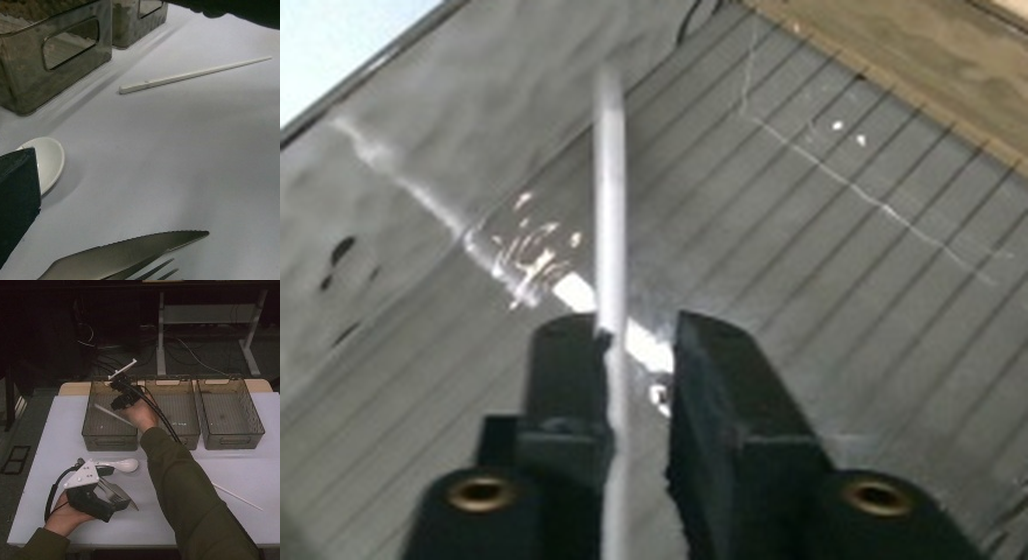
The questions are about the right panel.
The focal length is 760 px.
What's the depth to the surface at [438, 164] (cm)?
18.6 cm from the camera.
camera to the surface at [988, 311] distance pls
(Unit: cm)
About 20.5 cm from the camera.
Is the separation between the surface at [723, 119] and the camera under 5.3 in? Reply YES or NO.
NO
